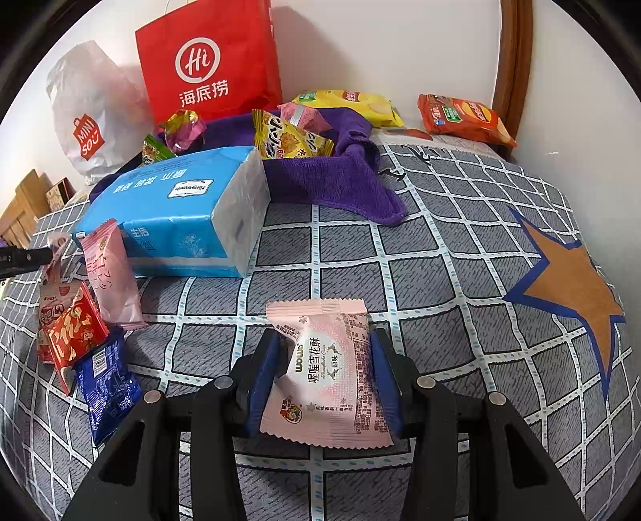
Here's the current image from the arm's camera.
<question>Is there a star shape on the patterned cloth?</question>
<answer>Yes</answer>
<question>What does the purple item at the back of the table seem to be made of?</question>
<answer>Soft fabric</answer>
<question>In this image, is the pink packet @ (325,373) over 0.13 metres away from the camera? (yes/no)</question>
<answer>no</answer>
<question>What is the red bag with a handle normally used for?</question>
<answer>Carrying shopping</answer>
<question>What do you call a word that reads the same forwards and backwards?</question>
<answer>A palindrome</answer>
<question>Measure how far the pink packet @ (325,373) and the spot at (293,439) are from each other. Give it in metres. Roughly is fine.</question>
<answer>0.03</answer>
